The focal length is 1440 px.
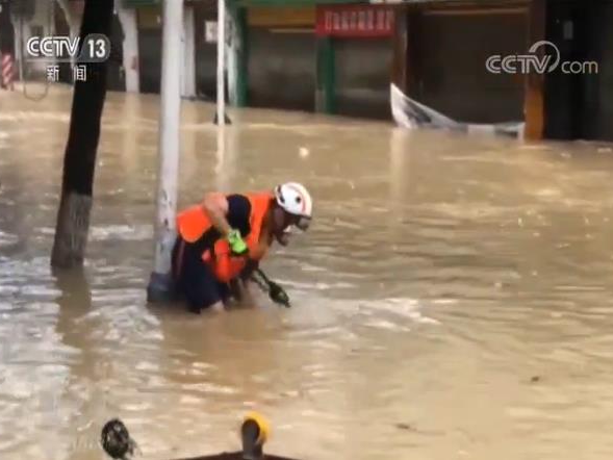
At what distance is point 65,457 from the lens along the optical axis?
647 cm

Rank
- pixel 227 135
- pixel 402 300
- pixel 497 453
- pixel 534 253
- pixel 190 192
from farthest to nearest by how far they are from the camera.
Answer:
pixel 227 135 → pixel 190 192 → pixel 534 253 → pixel 402 300 → pixel 497 453

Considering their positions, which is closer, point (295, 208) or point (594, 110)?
point (295, 208)

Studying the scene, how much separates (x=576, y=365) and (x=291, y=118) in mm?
25731

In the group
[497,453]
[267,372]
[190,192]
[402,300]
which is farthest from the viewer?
[190,192]

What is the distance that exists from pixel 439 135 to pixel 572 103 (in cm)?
261

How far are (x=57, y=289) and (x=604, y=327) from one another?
3999mm

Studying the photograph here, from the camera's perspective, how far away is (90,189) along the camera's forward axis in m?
11.3

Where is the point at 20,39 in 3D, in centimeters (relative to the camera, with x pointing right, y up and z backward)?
(-957, 639, -4826)

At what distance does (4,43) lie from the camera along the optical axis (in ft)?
169

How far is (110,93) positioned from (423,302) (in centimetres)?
3816

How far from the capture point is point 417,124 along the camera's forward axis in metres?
30.7

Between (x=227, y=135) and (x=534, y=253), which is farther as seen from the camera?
(x=227, y=135)

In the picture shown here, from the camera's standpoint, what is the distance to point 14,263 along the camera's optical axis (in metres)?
11.7

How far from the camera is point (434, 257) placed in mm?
12108

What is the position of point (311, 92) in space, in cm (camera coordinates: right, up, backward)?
(13, 348, -3641)

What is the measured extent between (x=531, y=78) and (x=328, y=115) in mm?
8270

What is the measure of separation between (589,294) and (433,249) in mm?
2338

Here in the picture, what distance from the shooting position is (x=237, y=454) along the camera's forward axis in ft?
14.8

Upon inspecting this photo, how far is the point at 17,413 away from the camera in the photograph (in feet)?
23.6

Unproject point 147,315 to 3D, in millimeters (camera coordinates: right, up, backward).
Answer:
(-1065, -574, -9650)

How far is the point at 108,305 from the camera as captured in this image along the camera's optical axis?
33.0 feet

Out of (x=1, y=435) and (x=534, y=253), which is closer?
(x=1, y=435)
